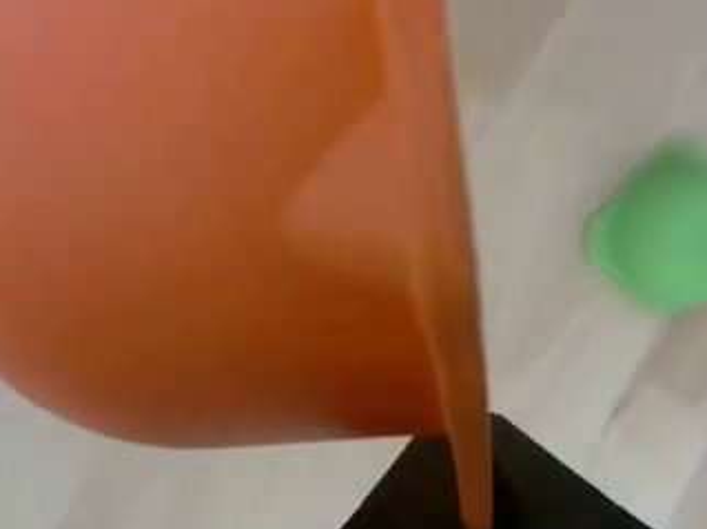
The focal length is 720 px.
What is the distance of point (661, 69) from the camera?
0.795ft

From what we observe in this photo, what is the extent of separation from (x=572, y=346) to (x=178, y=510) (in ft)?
0.456

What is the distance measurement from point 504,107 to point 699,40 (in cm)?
7.9

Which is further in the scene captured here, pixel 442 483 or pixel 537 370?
pixel 537 370

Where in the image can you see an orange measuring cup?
[123,156]

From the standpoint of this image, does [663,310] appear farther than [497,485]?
Yes

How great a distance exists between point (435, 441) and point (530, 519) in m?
0.023

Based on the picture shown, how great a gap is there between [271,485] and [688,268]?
0.151m

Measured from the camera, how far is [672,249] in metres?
0.228

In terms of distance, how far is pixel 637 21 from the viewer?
0.782ft

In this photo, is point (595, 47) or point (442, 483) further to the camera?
point (595, 47)

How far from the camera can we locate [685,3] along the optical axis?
243 millimetres

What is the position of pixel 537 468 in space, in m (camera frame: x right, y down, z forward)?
(0.022, 0.024, 0.083)

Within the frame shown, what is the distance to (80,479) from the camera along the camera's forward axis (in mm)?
203

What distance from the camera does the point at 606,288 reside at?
24.4cm

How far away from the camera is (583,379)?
0.804 ft

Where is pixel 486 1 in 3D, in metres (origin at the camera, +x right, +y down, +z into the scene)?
(0.041, -0.080, 0.223)

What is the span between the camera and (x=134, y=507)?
207 mm
